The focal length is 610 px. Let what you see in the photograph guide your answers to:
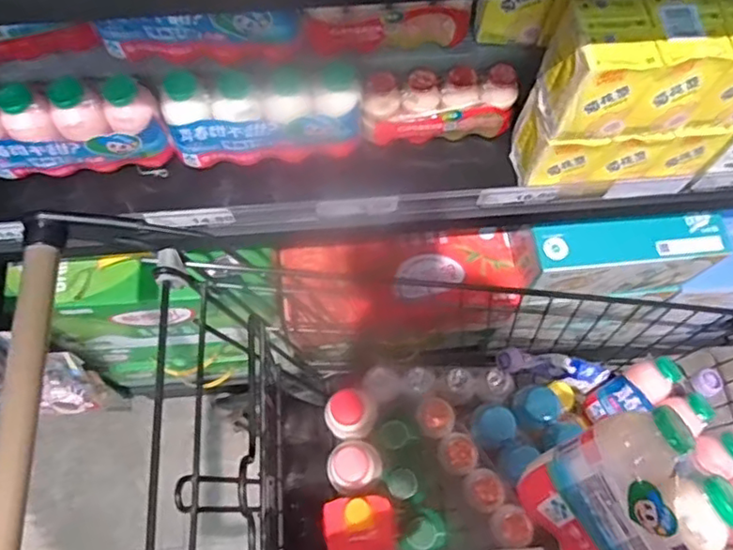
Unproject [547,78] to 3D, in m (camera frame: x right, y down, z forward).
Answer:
(0.178, -0.193, 0.599)

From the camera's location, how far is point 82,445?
49.75 inches

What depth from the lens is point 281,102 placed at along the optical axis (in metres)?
0.627

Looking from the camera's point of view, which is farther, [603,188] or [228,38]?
[603,188]

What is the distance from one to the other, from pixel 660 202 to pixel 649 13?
0.283 meters

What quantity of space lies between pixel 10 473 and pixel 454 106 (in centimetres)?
54.6

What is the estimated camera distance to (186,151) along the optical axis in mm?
666

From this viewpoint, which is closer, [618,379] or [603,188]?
[603,188]

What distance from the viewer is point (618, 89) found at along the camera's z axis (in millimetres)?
547

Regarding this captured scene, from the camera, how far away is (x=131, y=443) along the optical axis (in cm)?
127.3

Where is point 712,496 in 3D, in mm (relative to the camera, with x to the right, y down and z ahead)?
(223, 143, 395)

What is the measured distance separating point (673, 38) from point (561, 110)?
0.348 feet

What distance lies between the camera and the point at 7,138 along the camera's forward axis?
2.025 feet

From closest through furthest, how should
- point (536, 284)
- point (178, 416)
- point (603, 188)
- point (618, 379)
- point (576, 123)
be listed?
point (576, 123) → point (603, 188) → point (618, 379) → point (536, 284) → point (178, 416)

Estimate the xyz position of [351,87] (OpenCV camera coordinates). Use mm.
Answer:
(-16, -201, 651)

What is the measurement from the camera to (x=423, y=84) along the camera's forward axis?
66.6 cm

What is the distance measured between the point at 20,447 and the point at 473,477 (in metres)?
0.498

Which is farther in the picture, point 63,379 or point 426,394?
point 63,379

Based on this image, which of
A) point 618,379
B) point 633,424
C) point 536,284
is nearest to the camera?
point 633,424

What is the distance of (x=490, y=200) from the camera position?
69.6 cm

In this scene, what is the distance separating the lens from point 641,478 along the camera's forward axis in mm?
412

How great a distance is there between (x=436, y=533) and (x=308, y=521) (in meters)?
0.149

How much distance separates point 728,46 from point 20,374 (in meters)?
0.633
